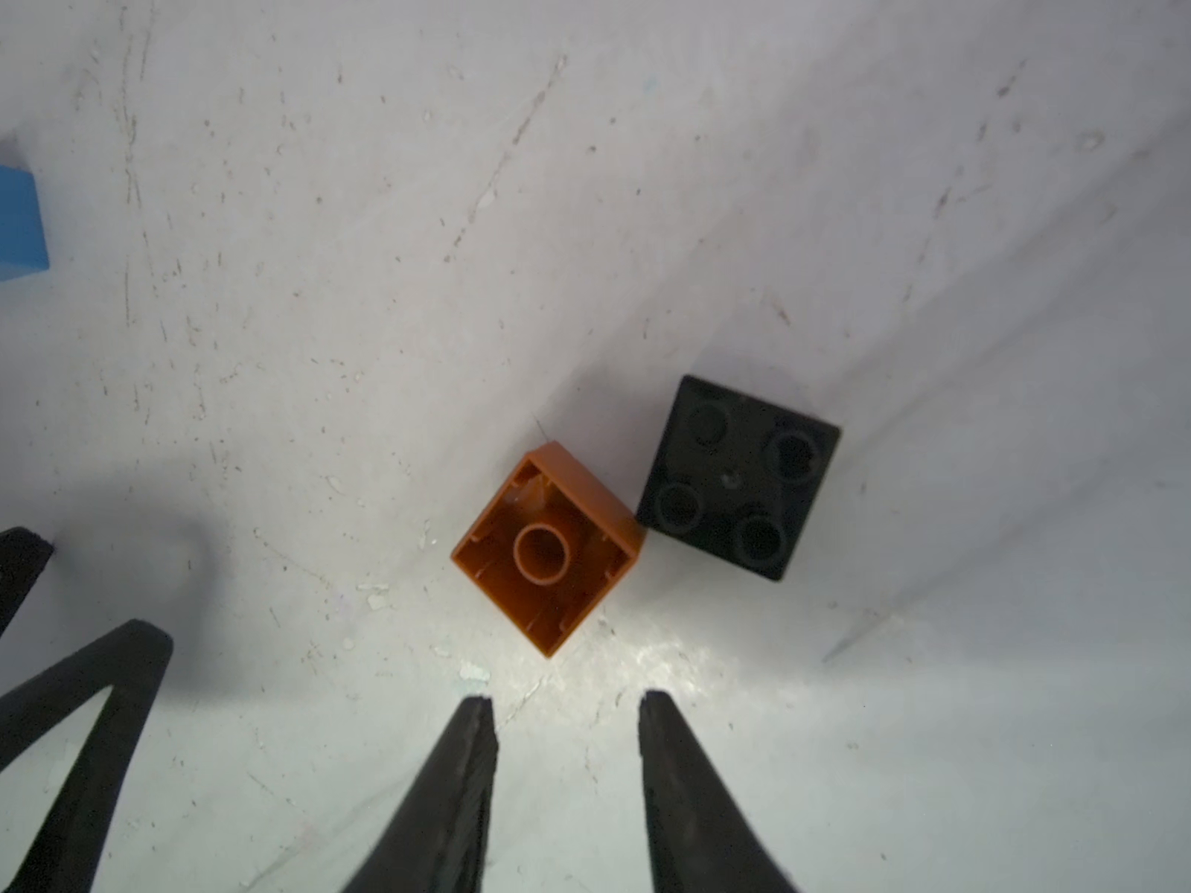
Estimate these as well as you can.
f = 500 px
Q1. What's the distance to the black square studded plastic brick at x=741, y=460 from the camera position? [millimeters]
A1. 100 millimeters

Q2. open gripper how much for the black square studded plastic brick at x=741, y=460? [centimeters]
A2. 3.1 centimeters

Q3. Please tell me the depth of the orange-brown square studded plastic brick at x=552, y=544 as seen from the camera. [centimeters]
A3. 11.8 centimeters

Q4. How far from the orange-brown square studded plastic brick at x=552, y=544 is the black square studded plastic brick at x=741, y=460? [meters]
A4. 0.046 meters

